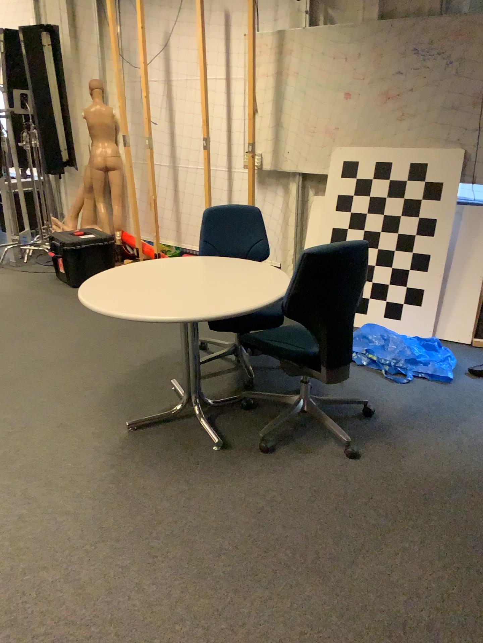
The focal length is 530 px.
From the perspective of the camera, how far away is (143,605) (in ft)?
5.56

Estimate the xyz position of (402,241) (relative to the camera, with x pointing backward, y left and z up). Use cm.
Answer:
(-372, -113, 51)

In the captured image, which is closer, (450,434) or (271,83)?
(450,434)

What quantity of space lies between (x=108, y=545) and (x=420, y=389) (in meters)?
1.92

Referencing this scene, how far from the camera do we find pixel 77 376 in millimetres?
3176

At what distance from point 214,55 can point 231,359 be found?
2.80 m

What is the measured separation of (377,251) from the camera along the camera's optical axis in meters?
3.79

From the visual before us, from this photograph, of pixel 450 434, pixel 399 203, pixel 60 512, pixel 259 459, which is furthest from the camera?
pixel 399 203

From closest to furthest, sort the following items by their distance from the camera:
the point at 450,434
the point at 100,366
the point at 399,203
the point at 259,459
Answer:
the point at 259,459, the point at 450,434, the point at 100,366, the point at 399,203

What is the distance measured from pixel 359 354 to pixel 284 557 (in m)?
1.72

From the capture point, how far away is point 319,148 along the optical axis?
4.08 m

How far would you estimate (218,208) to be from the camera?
10.8ft

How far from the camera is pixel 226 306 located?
7.06 ft

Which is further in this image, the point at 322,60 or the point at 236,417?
the point at 322,60

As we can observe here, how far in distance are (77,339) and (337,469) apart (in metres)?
2.13

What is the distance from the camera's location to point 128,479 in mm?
2279

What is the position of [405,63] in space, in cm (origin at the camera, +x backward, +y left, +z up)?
(-356, -109, 168)

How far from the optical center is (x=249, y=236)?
3229mm

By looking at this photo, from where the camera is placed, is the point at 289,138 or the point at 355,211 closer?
the point at 355,211

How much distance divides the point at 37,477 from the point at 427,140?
3.12 metres

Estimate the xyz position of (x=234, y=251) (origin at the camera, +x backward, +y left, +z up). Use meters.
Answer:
(-3.22, 0.04, 0.38)

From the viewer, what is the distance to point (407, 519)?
2.06 meters

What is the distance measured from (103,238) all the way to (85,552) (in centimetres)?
336
